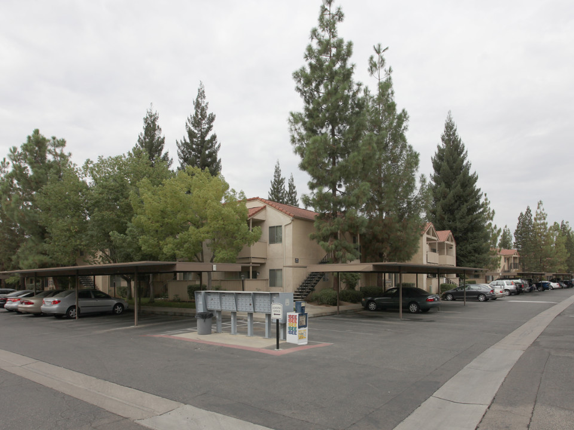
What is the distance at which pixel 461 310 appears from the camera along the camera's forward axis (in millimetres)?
24690

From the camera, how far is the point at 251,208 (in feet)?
102

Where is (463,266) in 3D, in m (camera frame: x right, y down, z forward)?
(21.25, 6.15, 47.73)

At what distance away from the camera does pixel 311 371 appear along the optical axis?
28.5ft

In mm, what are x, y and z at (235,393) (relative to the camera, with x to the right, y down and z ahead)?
(-911, 3150, 7076)

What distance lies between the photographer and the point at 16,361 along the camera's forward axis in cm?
1014

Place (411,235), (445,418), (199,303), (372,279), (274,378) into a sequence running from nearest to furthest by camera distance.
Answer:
(445,418), (274,378), (199,303), (411,235), (372,279)

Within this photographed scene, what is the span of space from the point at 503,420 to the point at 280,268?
2224 cm

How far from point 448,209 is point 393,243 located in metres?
24.6

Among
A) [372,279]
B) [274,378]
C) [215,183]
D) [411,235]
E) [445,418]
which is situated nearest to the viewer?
[445,418]

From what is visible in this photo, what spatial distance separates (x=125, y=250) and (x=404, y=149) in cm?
2057

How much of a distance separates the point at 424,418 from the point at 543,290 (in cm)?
5749

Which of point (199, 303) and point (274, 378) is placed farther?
point (199, 303)

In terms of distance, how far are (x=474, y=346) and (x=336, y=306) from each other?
1299 cm

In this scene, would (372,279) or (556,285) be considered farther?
(556,285)

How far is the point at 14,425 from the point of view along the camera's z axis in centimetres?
559

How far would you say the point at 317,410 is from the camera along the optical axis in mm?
6169

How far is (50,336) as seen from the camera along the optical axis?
569 inches

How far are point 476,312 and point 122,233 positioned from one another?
22.5 metres

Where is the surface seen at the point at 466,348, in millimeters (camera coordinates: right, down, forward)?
(5165, 3853, 11443)

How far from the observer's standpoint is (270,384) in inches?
301

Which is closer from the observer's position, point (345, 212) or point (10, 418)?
point (10, 418)

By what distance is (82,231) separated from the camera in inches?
1079
